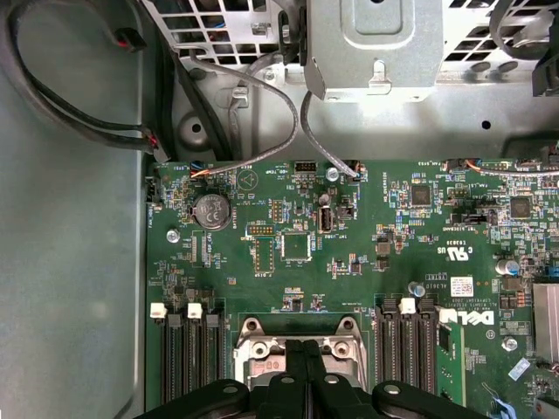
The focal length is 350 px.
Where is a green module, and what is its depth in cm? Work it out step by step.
Position in the image: (406, 265)
Endpoints: (147, 289), (531, 289)
Size in pixels = 531 − 147 = 384 px
True size ≈ 22.5 cm
Distance from the camera = focal length × true size ÷ size in pixels = 350 × 22.5 ÷ 384 = 20.5 cm
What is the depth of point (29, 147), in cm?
11.6
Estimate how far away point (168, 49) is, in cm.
22.2
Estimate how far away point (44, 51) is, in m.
0.122
